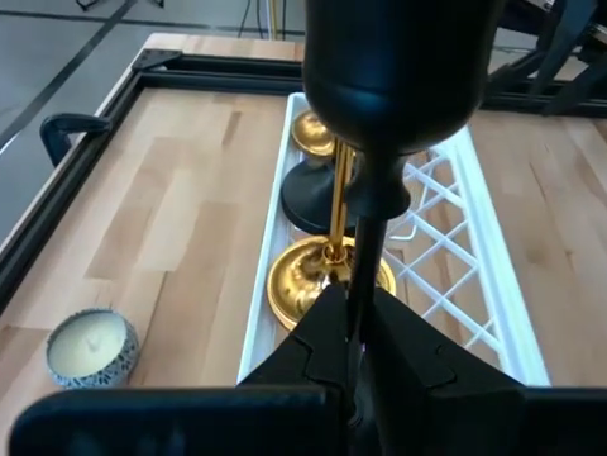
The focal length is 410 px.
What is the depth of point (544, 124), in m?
0.585
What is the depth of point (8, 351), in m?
0.331
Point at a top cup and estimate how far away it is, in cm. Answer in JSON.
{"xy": [397, 76], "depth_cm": 6.1}
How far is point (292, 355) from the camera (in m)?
0.068
